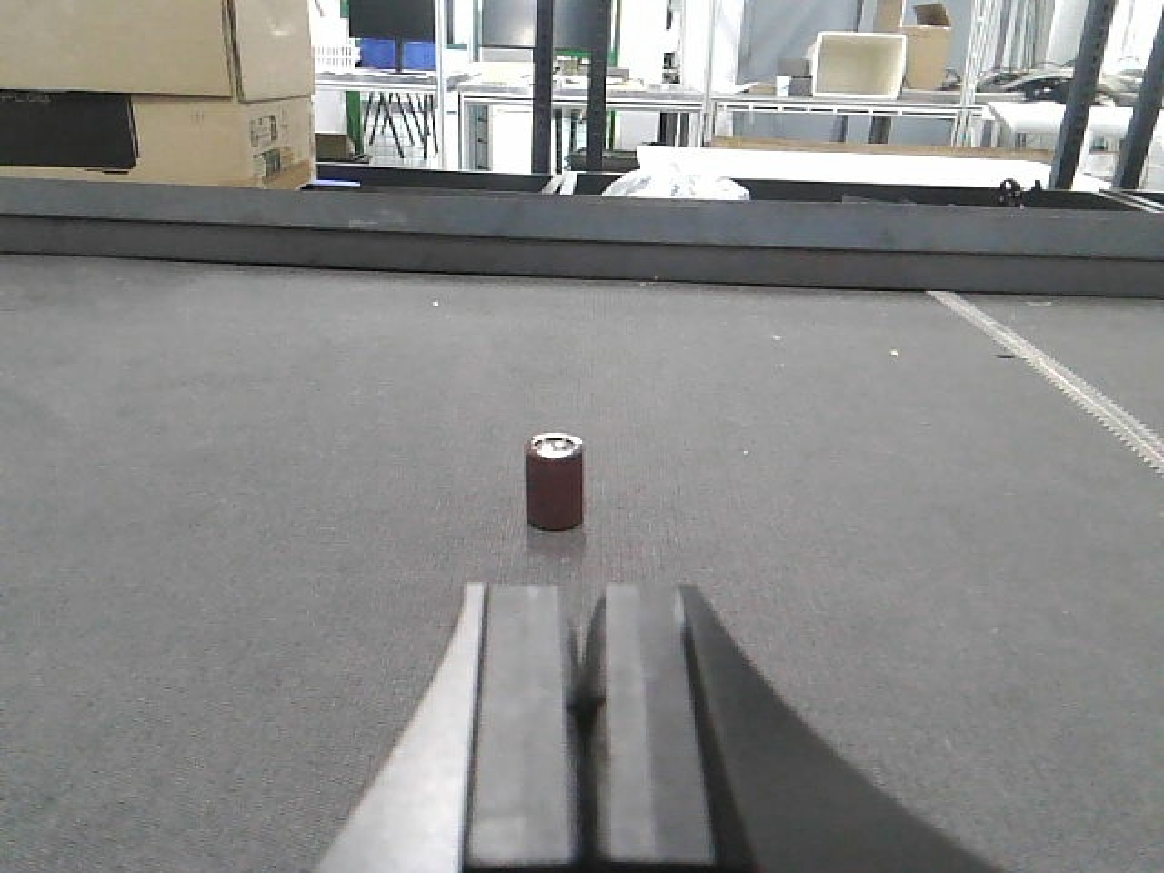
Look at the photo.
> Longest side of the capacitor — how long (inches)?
2.0 inches.
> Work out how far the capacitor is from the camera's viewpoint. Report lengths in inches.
17.6 inches.
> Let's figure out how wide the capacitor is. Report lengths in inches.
1.1 inches.
